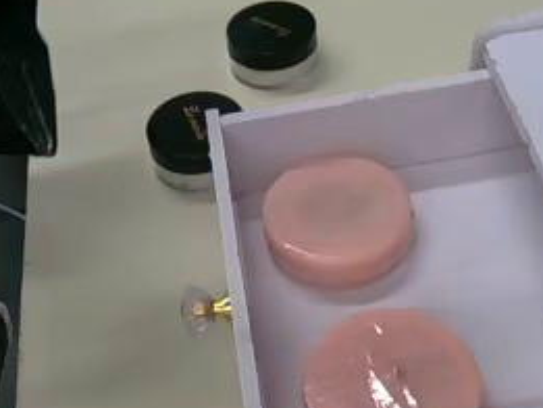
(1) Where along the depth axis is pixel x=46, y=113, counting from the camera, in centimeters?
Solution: 28.3 centimeters.
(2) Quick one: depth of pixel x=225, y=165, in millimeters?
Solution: 279 millimeters.
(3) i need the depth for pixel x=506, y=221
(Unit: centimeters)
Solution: 30.7 centimeters.
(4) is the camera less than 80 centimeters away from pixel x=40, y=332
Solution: Yes.
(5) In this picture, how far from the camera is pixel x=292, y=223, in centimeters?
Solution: 29.5 centimeters.
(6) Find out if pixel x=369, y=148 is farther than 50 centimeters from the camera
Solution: No.
